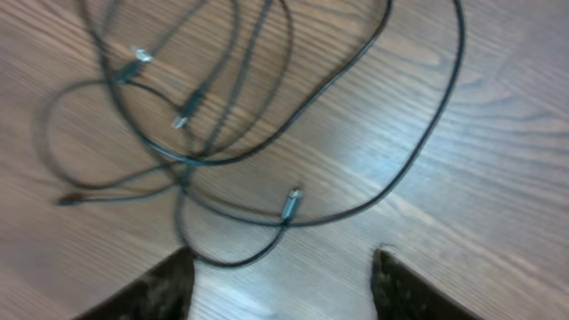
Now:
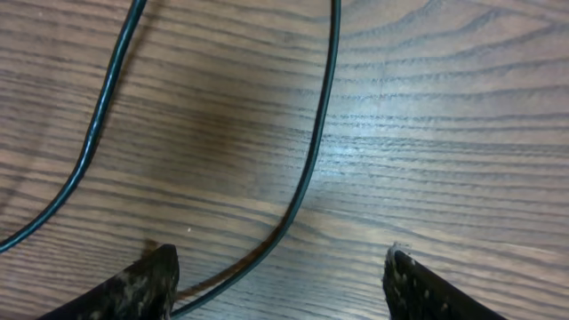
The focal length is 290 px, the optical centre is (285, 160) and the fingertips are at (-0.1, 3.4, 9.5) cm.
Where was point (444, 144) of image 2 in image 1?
[488, 181]
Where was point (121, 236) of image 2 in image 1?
[287, 175]
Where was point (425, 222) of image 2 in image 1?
[461, 223]
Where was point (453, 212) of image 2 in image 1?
[480, 223]
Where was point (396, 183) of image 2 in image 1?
[451, 196]
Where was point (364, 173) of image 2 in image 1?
[435, 183]
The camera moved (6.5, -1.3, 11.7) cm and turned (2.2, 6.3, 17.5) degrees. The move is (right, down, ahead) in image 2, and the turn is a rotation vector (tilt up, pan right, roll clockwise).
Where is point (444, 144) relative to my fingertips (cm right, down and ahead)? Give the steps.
Match in image 1: (488, 181)
Lens distortion: small
Corrected for the turn = (488, 181) rotated by (-2.2, -6.3, -17.5) degrees = (443, 137)
Parallax in y = 137 − 144 = -7 px, too small to triangulate
Depth ≈ 15.3 cm
Right of the camera = (x − centre x) × depth ÷ focal length = (444 − 285) × 15.3 ÷ 290 = 8.4 cm
Down from the camera = (y − centre y) × depth ÷ focal length = (144 − 160) × 15.3 ÷ 290 = -0.8 cm
Offset = (right, down, depth) − fingertips = (8.4, -0.8, 15.3) − (-0.1, 3.4, 9.5) = (8.5, -4.2, 5.8) cm
Between the fingers? no
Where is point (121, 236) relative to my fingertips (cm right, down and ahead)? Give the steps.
Match in image 1: (287, 175)
Lens distortion: small
Corrected for the turn = (287, 175) rotated by (-2.2, -6.3, -17.5) degrees = (262, 190)
Parallax in x = 262 − 121 = 141 px
Pixels from centre = 262 − 285 = -23 px
Depth = (focal length × move right − pixels from centre × move ahead) ÷ parallax = (290 × 6.5 − (-23) × 11.7) ÷ 141 = (1885 − (-269.1)) ÷ 141 = 2154.1 ÷ 141 = 15.3 cm
Right of the camera = (x − centre x) × depth ÷ focal length = (121 − 285) × 15.3 ÷ 290 = -8.7 cm
Down from the camera = (y − centre y) × depth ÷ focal length = (236 − 160) × 15.3 ÷ 290 = 4.0 cm
Offset = (right, down, depth) − fingertips = (-8.7, 4.0, 15.3) − (-0.1, 3.4, 9.5) = (-8.6, 0.6, 5.8) cm
Between the fingers? no
